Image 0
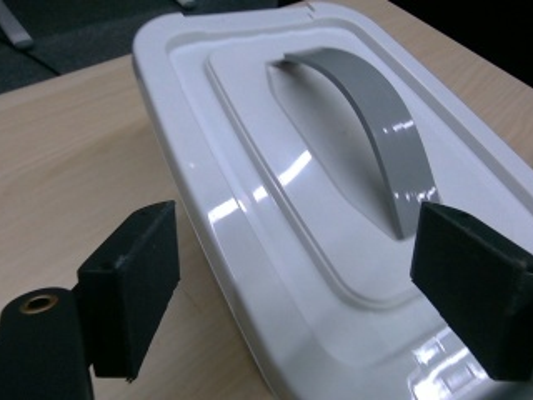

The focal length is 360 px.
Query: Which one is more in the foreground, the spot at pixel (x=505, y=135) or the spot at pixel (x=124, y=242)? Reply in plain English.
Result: Comparing the spot at pixel (x=505, y=135) with the spot at pixel (x=124, y=242), the nearer to the camera is the spot at pixel (x=124, y=242).
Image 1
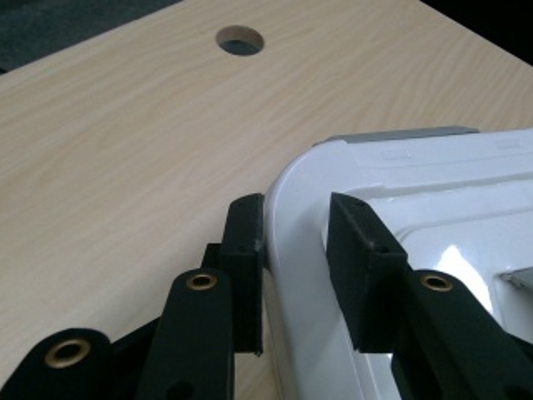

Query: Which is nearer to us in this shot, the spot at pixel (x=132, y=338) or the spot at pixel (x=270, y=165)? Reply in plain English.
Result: Of the spot at pixel (x=132, y=338) and the spot at pixel (x=270, y=165), the shallower in depth is the spot at pixel (x=132, y=338).
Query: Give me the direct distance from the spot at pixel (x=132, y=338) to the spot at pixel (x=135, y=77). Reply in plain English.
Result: From the spot at pixel (x=132, y=338) to the spot at pixel (x=135, y=77) it is 302 mm.
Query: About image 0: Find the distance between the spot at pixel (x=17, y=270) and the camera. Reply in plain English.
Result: From where the picture was taken, the spot at pixel (x=17, y=270) is about 249 mm away.
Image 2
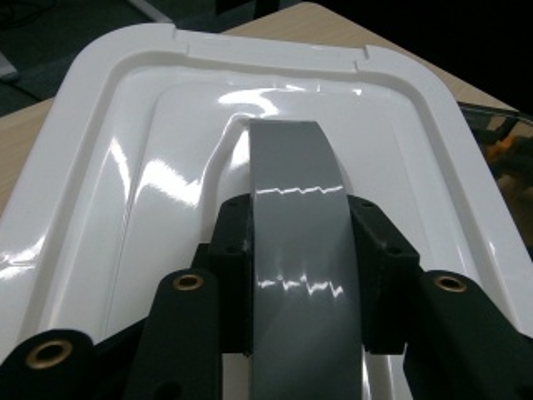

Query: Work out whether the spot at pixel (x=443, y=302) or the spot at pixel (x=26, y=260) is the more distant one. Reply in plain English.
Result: In terms of distance to the camera, between the spot at pixel (x=443, y=302) and the spot at pixel (x=26, y=260) the larger belongs to the spot at pixel (x=26, y=260).
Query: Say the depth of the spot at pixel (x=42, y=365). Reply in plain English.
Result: The spot at pixel (x=42, y=365) is at a depth of 53 mm.
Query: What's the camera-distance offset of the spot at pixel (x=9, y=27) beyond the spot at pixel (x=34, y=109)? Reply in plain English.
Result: The difference in camera distance, the spot at pixel (x=9, y=27) minus the spot at pixel (x=34, y=109), is 1306 mm.
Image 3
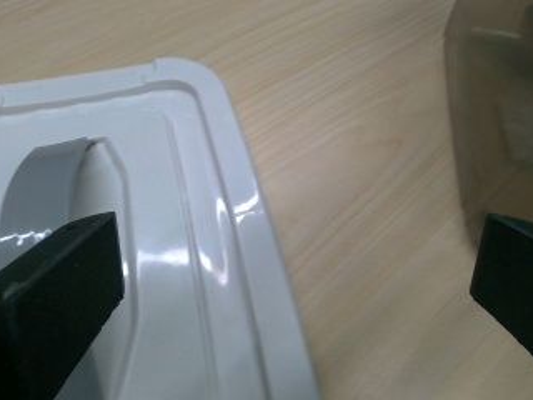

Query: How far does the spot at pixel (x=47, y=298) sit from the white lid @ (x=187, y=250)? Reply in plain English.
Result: The straight-line distance between the white lid @ (x=187, y=250) and the spot at pixel (x=47, y=298) is 109 mm.
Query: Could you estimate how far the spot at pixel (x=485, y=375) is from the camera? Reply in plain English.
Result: The range from the camera to the spot at pixel (x=485, y=375) is 148 mm.
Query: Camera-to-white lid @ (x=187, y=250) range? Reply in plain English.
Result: Seen from the camera, the white lid @ (x=187, y=250) lies at a depth of 170 mm.
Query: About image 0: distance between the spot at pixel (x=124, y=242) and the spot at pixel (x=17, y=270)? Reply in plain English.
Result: The real-world distance between the spot at pixel (x=124, y=242) and the spot at pixel (x=17, y=270) is approximately 231 mm.
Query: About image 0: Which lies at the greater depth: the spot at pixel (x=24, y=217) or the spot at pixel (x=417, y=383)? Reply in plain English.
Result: Of the spot at pixel (x=24, y=217) and the spot at pixel (x=417, y=383), the one farther from the camera is the spot at pixel (x=24, y=217).
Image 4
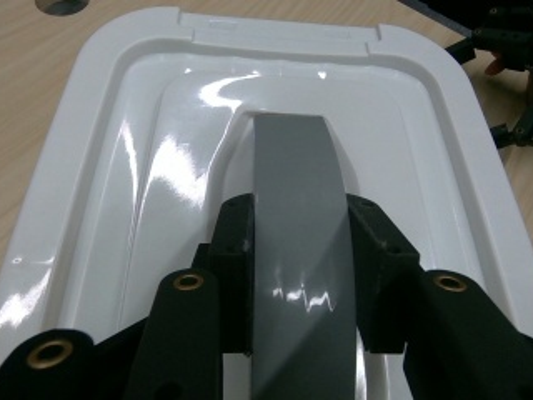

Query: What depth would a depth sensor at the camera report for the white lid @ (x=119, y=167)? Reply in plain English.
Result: In camera coordinates, the white lid @ (x=119, y=167) has a depth of 130 mm.
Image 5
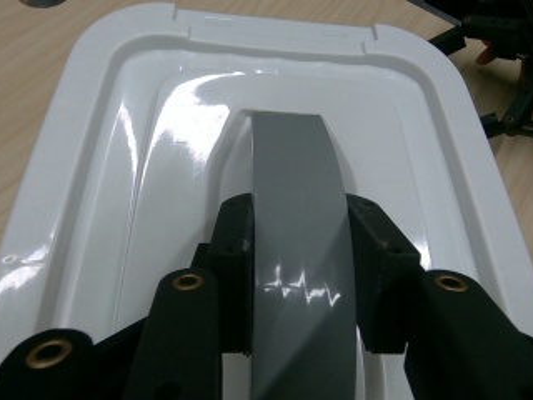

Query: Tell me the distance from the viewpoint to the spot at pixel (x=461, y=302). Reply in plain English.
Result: From the viewpoint of this photo, the spot at pixel (x=461, y=302) is 63 mm away.
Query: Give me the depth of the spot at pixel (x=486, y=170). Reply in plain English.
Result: Seen from the camera, the spot at pixel (x=486, y=170) lies at a depth of 129 mm.
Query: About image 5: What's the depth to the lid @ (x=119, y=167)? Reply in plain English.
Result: In camera coordinates, the lid @ (x=119, y=167) has a depth of 123 mm.
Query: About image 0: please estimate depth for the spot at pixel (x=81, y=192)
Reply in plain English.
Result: The distance from the camera to the spot at pixel (x=81, y=192) is 293 mm.
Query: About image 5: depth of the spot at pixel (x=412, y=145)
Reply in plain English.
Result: From where the picture was taken, the spot at pixel (x=412, y=145) is about 143 mm away.
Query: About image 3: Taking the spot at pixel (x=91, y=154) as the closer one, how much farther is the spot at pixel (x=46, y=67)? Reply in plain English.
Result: The camera's distance to the spot at pixel (x=46, y=67) is greater than its distance to the spot at pixel (x=91, y=154) by 46 mm.
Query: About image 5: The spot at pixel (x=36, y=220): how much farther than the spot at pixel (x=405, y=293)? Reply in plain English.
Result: The offset in depth of the spot at pixel (x=36, y=220) relative to the spot at pixel (x=405, y=293) is 22 mm.
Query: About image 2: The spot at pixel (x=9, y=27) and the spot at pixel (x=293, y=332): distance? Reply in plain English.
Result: Between the spot at pixel (x=9, y=27) and the spot at pixel (x=293, y=332), the distance is 2223 mm.
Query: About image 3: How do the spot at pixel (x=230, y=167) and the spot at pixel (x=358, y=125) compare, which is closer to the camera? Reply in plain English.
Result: When the spot at pixel (x=230, y=167) and the spot at pixel (x=358, y=125) are compared by distance to the camera, the closer is the spot at pixel (x=230, y=167).
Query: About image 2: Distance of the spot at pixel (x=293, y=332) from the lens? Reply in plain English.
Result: From the lens, the spot at pixel (x=293, y=332) is about 75 mm away.
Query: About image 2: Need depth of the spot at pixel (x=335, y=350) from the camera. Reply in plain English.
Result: The spot at pixel (x=335, y=350) appears at a camera distance of 75 mm.
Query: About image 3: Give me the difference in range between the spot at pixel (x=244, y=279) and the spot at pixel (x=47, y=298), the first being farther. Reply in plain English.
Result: The spot at pixel (x=244, y=279) is more remote from the camera than the spot at pixel (x=47, y=298) by 103 mm.
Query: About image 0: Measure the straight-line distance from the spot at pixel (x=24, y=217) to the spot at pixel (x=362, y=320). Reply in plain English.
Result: The real-world distance between the spot at pixel (x=24, y=217) and the spot at pixel (x=362, y=320) is approximately 260 mm.
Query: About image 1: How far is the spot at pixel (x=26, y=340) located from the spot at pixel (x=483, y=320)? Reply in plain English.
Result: A string stretched from the spot at pixel (x=26, y=340) to the spot at pixel (x=483, y=320) would measure 230 mm.
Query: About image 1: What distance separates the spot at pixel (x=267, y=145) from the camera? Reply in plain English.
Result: Along the camera's viewing axis, the spot at pixel (x=267, y=145) is 302 mm out.
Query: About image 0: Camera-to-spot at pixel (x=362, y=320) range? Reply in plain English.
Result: Relative to the camera, the spot at pixel (x=362, y=320) sits at a depth of 142 mm.
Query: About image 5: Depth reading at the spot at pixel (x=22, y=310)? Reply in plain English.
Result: The camera is separated from the spot at pixel (x=22, y=310) by 86 mm.
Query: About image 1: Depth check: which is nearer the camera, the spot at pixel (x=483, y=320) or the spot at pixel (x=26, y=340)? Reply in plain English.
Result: Between the spot at pixel (x=483, y=320) and the spot at pixel (x=26, y=340), the one more in the foreground is the spot at pixel (x=483, y=320).
